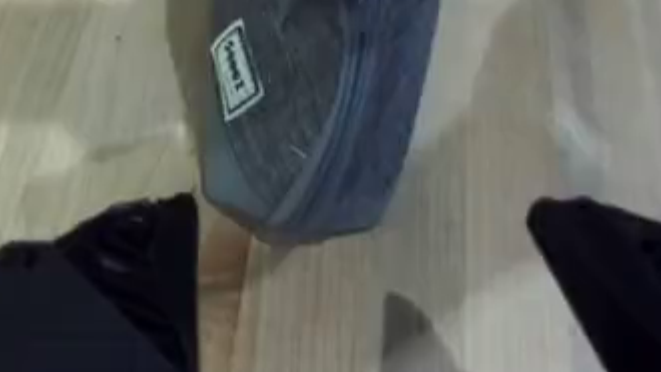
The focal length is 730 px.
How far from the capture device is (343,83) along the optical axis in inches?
9.64

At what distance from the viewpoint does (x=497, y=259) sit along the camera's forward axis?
1.078 ft

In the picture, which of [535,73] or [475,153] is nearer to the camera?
[475,153]

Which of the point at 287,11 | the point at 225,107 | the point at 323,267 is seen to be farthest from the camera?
the point at 323,267

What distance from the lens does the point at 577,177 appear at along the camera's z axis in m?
0.36

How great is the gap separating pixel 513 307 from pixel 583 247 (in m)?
0.16

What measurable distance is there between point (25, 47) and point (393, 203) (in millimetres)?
174

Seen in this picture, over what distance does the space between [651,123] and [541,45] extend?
0.07 meters

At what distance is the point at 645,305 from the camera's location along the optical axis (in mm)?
143

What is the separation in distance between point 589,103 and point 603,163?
0.03 meters

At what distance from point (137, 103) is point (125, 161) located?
0.03 meters

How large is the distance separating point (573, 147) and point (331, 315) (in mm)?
155

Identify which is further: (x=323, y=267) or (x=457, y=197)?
(x=457, y=197)

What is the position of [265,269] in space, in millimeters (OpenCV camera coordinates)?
(-26, 33, 291)

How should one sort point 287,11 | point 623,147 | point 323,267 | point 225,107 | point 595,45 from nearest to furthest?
point 287,11 < point 225,107 < point 323,267 < point 623,147 < point 595,45

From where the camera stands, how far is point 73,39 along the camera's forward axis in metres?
0.31

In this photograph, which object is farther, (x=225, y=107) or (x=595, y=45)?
(x=595, y=45)

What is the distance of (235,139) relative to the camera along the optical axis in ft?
0.90

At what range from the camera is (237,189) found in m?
0.28

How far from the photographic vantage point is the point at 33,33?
0.994ft

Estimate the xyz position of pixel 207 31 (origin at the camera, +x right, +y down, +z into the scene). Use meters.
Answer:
(-0.057, -0.072, 0.333)

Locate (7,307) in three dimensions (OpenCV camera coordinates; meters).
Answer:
(-0.054, 0.021, 0.116)

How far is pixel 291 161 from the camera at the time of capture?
258mm
